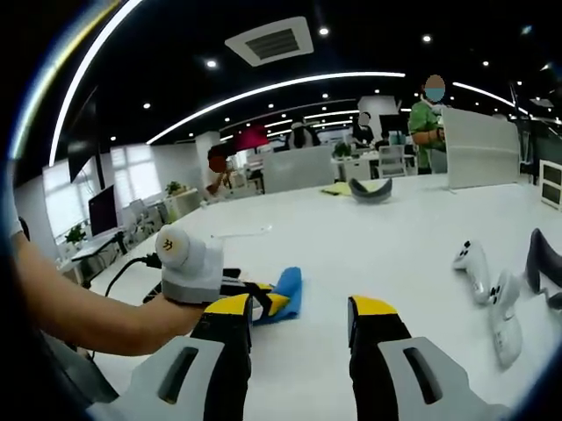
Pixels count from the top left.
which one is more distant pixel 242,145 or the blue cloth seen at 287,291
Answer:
pixel 242,145
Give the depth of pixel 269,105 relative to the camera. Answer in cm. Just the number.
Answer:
474.7
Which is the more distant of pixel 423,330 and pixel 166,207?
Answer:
pixel 166,207
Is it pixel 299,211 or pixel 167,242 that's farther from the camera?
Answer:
pixel 299,211
